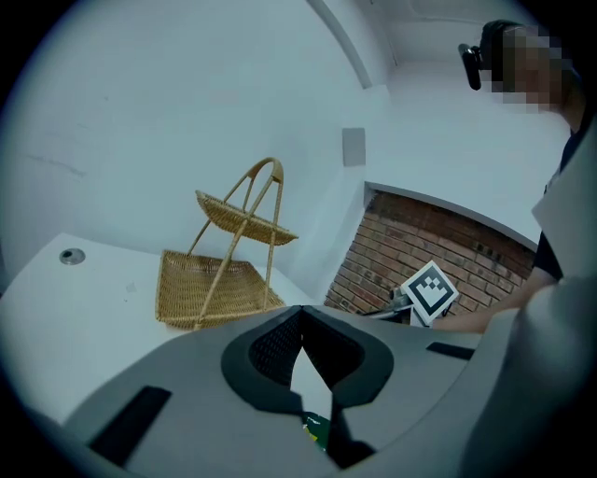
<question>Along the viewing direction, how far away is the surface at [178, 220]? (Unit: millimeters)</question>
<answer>359 mm from the camera.</answer>
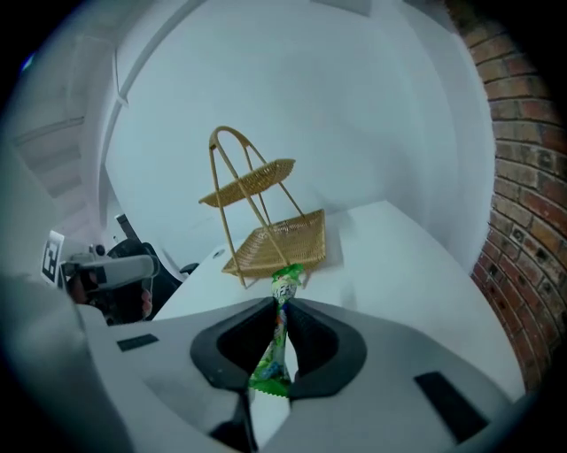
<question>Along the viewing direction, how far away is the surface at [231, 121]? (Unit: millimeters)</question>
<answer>418 mm from the camera.</answer>
